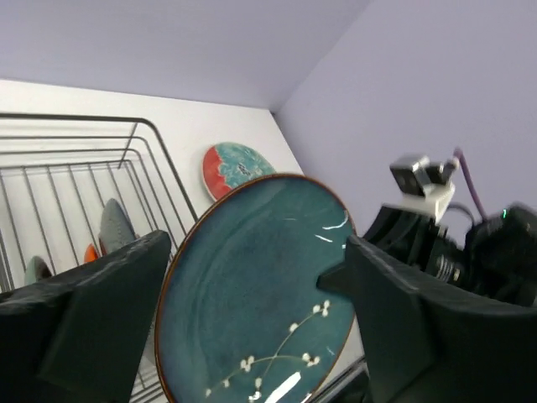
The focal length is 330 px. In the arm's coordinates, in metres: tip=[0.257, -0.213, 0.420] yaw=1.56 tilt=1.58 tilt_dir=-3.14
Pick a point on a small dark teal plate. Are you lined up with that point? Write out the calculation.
Small dark teal plate: at (248, 332)
Spot straight below the gripper: (172, 311)
Offset right in the picture ~ 0.078 m
Offset up in the picture ~ 0.013 m (measured parallel to the ground, though from here the point appears below the landing spot)
Picture right, in the arm's axes = (cos(yaw), sin(yaw)) = (cos(1.56), sin(1.56)) = (0.011, 1.000)
Picture up, in the arm's axes = (-sin(yaw), cos(yaw)) = (-1.000, 0.011)
Move = offset right * picture right + offset up * picture up = 0.078 * (0.011, 1.000) + 0.013 * (-1.000, 0.011) = (-0.012, 0.078) m
Target = tip + move = (0.257, -0.213) + (-0.012, 0.078) = (0.245, -0.135) m
Distance to move = sqrt((-0.012)**2 + 0.078**2) = 0.079 m
Lined up (within 0.02 m)? 0.079 >= 0.02, so no
